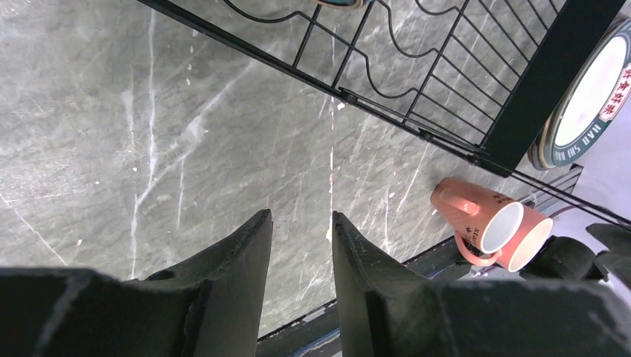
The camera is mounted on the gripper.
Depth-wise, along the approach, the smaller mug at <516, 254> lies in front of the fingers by 95 millimetres.
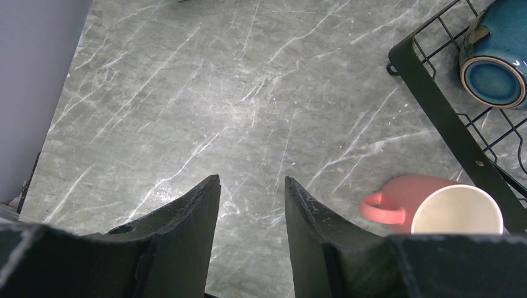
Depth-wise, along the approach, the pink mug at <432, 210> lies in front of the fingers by 66 millimetres.
